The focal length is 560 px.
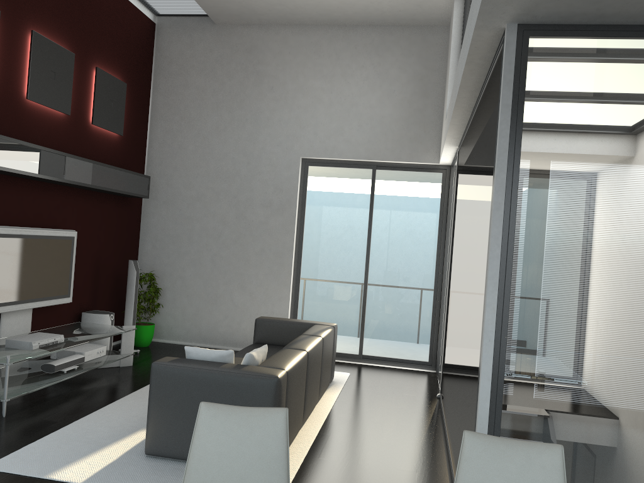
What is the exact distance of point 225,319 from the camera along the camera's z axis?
303 inches

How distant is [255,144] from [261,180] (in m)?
0.50

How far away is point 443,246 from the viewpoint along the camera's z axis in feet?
24.0

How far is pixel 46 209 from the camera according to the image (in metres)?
5.91

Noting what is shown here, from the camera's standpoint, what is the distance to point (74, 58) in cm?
611

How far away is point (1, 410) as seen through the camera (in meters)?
4.56

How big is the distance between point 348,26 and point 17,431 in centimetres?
604

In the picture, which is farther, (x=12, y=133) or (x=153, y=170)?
(x=153, y=170)

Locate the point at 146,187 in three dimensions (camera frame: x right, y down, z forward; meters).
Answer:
(-2.33, -0.72, 7.41)

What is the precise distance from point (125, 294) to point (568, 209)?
251 inches

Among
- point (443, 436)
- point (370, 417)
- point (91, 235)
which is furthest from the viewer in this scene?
point (91, 235)

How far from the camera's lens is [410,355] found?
24.3 feet

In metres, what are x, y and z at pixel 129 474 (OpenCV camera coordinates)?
(-1.22, 1.47, 3.52)

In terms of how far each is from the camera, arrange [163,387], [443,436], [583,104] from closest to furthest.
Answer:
[583,104], [163,387], [443,436]

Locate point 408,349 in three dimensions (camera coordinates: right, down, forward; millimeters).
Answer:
(1148, 1432, 7405)

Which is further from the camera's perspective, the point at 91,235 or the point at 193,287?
the point at 193,287

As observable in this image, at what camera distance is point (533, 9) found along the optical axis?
256cm

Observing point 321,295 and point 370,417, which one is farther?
point 321,295

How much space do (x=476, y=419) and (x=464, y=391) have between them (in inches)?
29.2

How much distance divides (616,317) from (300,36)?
6107mm

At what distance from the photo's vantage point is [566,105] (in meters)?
2.69

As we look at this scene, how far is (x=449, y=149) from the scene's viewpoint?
6.22m

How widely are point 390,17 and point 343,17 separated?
0.61 meters
